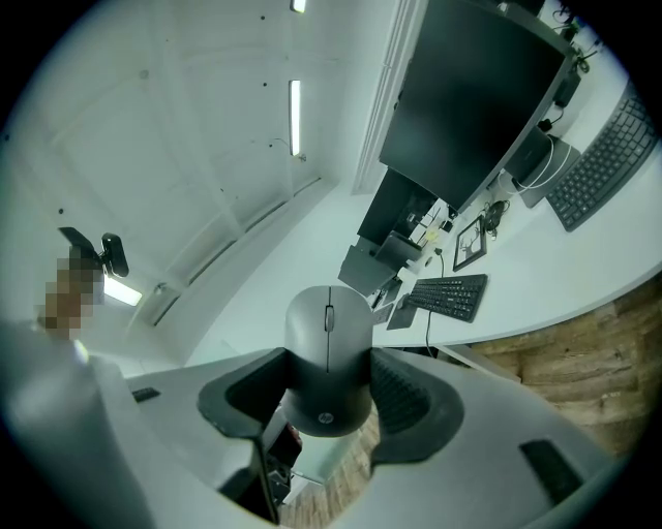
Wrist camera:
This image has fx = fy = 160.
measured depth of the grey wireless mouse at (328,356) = 0.09m
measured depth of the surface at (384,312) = 1.01m
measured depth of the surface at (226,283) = 2.35m
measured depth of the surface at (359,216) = 3.22m
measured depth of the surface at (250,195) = 2.73m
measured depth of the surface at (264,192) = 2.97m
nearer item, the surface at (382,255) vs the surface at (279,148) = The surface at (382,255)
